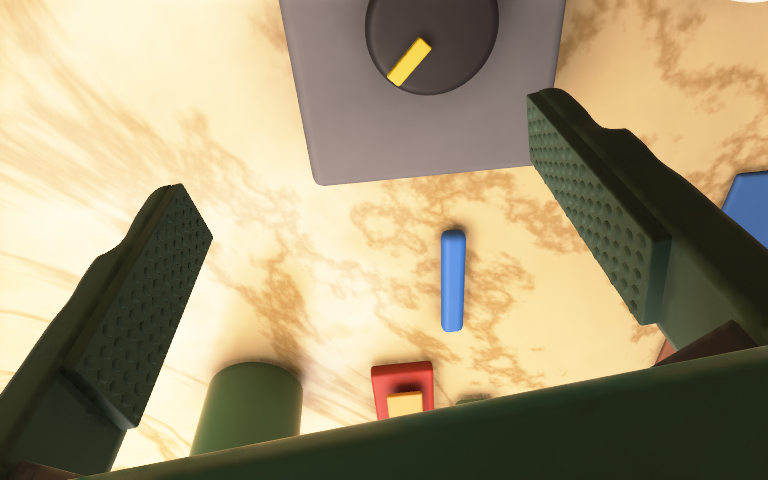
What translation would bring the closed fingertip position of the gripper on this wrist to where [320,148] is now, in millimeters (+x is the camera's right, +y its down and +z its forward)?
(-20, -20, 63)

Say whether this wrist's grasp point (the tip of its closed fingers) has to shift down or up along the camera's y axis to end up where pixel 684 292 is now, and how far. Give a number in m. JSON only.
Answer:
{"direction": "down", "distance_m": 0.030}

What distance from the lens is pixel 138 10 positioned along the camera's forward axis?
0.21 meters

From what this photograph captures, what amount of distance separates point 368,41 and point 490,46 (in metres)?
0.04

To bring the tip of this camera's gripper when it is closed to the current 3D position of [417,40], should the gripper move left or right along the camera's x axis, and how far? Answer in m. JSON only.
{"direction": "right", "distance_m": 0.020}

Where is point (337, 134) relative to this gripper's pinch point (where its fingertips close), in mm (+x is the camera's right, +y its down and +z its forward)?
(-12, -25, 60)

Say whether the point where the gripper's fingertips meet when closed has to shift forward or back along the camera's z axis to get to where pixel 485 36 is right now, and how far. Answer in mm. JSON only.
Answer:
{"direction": "forward", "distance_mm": 22}

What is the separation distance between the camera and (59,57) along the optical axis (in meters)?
0.23

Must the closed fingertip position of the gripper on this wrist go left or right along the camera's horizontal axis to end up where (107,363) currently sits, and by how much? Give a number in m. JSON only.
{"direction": "left", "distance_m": 0.049}

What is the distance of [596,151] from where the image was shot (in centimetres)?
10.1

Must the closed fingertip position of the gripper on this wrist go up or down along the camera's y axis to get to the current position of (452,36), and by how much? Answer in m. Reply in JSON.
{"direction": "up", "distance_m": 0.051}

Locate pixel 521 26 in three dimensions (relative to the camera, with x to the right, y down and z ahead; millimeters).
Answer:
(54, -83, 182)

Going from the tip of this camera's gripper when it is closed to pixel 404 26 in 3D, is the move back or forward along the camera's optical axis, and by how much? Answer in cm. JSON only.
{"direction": "forward", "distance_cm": 1.8}

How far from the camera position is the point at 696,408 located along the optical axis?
0.04 meters

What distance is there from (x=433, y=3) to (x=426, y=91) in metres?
0.03

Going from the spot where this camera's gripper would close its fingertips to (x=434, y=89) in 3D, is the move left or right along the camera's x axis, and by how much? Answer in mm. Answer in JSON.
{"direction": "right", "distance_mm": 27}

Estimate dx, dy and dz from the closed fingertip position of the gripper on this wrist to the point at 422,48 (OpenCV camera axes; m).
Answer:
(0.022, -0.046, 0.020)

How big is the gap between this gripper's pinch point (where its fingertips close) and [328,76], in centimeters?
6.5

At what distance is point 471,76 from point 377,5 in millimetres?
43

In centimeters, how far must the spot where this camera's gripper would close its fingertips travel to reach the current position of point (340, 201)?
14.1
